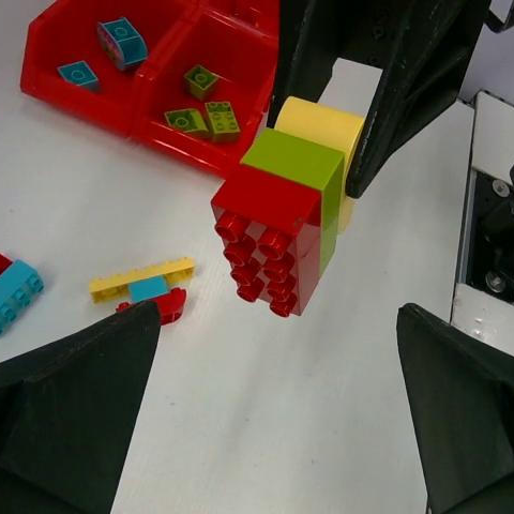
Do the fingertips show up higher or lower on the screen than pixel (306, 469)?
higher

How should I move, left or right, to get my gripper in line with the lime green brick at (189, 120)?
left

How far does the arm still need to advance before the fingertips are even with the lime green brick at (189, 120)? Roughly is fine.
36 centimetres

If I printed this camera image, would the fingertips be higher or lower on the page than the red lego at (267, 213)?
lower

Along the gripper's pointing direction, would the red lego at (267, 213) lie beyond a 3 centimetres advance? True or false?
false

